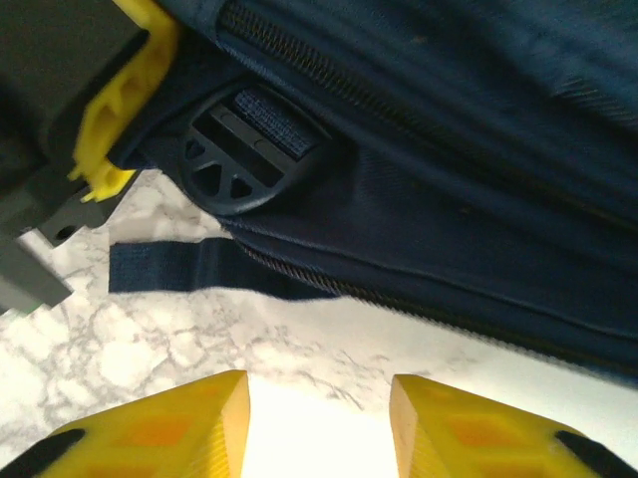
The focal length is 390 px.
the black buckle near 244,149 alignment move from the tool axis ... Left: 2 centimeters, up: 5 centimeters
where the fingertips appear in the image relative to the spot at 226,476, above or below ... Above
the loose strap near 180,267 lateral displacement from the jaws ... Left: 7 centimeters
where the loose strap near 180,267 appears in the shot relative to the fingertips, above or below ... Above
